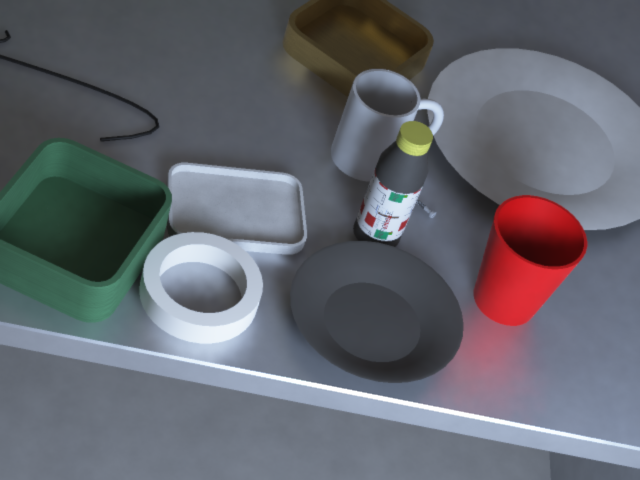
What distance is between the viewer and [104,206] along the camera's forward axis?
125.5 cm

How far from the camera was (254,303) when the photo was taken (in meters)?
1.194

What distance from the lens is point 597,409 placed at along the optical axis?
1.239 meters

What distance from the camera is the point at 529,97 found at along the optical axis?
4.912 feet

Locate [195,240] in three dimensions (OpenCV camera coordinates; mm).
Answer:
(-109, 0, 1225)

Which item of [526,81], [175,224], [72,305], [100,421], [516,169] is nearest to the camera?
[72,305]

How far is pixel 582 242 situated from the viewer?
1236 mm

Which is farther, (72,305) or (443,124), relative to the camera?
(443,124)

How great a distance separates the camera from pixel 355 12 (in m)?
1.524

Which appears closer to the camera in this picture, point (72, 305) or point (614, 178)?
point (72, 305)

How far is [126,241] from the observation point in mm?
1234

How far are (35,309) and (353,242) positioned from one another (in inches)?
11.53

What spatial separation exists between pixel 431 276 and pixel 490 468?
1.133 meters

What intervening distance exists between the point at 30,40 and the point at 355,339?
17.83 inches

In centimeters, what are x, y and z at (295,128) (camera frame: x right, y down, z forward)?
(-2.4, -11.0, 138.5)

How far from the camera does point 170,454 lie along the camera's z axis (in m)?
2.204

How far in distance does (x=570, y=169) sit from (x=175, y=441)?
3.294 feet
